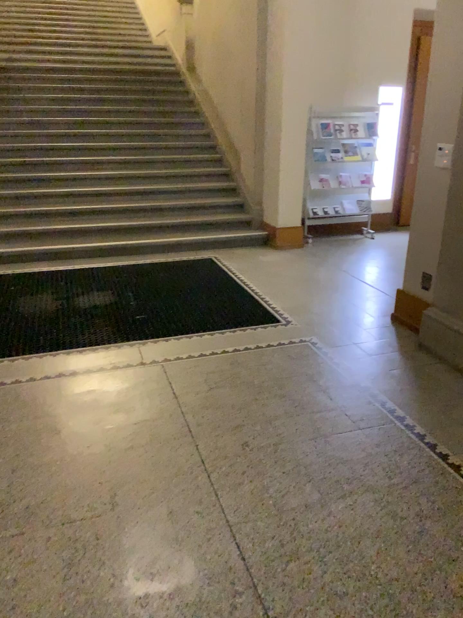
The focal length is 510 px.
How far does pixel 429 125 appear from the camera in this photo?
3271 millimetres

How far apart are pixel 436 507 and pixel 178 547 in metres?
1.01

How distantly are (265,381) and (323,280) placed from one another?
2.06m

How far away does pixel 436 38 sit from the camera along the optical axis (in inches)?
125

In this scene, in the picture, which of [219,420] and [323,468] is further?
[219,420]

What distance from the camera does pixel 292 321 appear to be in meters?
3.83

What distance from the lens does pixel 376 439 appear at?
2.43 m

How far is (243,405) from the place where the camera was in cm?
271

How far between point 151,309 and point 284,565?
260 centimetres

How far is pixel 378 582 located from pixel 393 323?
2.30 m

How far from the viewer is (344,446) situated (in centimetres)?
238

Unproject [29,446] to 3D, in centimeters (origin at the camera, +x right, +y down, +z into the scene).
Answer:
(-94, 67, 238)

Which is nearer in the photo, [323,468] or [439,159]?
[323,468]

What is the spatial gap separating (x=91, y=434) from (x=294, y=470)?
38.8 inches

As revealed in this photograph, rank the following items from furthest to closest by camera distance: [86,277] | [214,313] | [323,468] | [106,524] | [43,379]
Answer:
[86,277]
[214,313]
[43,379]
[323,468]
[106,524]

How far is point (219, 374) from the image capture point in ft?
9.98

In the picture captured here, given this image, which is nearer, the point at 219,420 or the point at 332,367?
the point at 219,420

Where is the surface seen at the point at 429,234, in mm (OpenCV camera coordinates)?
(1308, -447, 3355)

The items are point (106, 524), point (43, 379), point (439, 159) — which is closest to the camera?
point (106, 524)

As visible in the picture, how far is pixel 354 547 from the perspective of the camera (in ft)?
5.93

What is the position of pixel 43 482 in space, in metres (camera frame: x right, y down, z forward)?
(-0.79, 0.76, 2.14)

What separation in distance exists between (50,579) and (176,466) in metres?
0.69

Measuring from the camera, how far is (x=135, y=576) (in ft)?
5.58
